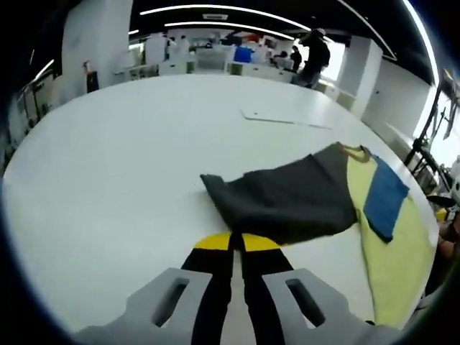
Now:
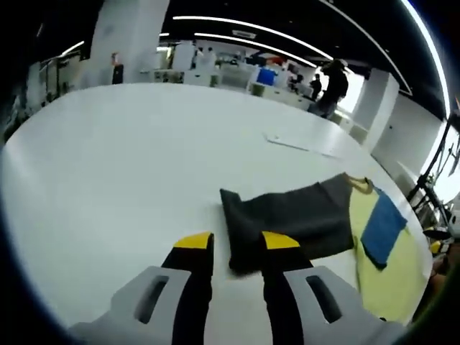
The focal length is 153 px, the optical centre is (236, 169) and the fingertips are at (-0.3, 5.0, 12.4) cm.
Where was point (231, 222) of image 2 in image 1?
[221, 206]
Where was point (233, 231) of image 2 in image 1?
[225, 215]
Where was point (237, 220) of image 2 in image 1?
[226, 203]
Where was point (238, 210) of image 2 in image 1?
[225, 194]
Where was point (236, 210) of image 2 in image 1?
[222, 194]
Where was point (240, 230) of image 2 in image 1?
[232, 213]
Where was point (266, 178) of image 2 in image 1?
[251, 157]
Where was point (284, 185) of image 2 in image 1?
[273, 161]
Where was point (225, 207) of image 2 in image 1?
[210, 192]
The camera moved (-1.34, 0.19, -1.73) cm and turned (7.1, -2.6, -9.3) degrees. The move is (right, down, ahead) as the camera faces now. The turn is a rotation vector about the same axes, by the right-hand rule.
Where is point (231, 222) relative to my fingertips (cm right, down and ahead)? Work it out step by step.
Same point in image 1: (221, 206)
Lens distortion: too large to triangulate
Depth by eye ≈ 16.2 cm
Right of the camera ≈ -0.5 cm
Down from the camera ≈ 5.8 cm
Offset = (right, down, depth) - fingertips = (-0.5, 5.8, 16.2) - (-0.3, 5.0, 12.4) = (-0.2, 0.8, 3.8) cm
Would closing now pinch that exact spot? no
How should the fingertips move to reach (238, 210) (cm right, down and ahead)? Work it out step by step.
Same point in image 1: (225, 194)
Lens distortion: small
Corrected for the turn = (225, 194) rotated by (-7.1, 2.6, 9.3) degrees = (226, 212)
Parallax in x = 226 - 238 = -12 px
Pixels from centre = 226 - 236 = -10 px
Depth = (focal length × move right - pixels from centre × move ahead) / parallax = (153 × (-1.34) - (-10) × (-1.73)) / (-12) = (-205.02 - 17.3) / (-12) = -222.32 / (-12) = 18.5 cm
Right of the camera = (x - centre x) × depth / focal length = (238 - 236) × 18.5 / 153 = 0.2 cm
Down from the camera = (y - centre y) × depth / focal length = (210 - 169) × 18.5 / 153 = 5.0 cm
Offset = (right, down, depth) - fingertips = (0.2, 5.0, 18.5) - (-0.3, 5.0, 12.4) = (0.5, 0.0, 6.1) cm
Would closing now pinch that exact spot? no
